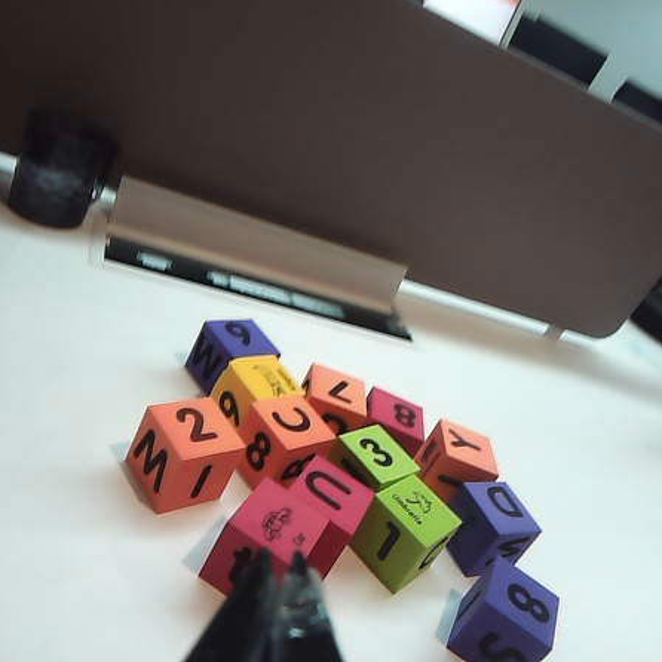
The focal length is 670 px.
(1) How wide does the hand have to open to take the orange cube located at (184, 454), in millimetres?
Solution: 78 mm.
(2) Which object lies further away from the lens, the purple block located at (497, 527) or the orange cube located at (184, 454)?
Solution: The purple block.
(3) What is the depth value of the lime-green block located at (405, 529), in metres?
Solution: 0.460 m.
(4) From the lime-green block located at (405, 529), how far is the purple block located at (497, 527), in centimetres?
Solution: 8.5 cm.
